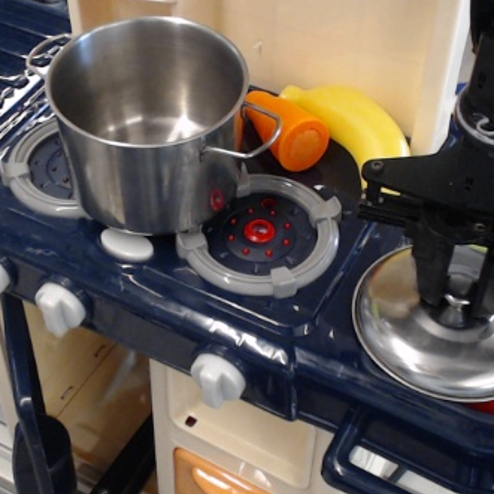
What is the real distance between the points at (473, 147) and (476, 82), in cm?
2.5
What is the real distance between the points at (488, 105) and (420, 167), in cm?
5.6
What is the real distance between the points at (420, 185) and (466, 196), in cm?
2.1
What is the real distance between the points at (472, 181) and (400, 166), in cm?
3.6
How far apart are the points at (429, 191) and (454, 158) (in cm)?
2.3
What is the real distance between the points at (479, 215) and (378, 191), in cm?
4.5
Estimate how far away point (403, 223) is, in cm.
39.2
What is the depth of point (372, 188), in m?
0.387
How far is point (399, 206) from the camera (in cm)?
39.0
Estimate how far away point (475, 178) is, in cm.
35.3
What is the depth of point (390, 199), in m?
0.393
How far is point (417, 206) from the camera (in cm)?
39.0
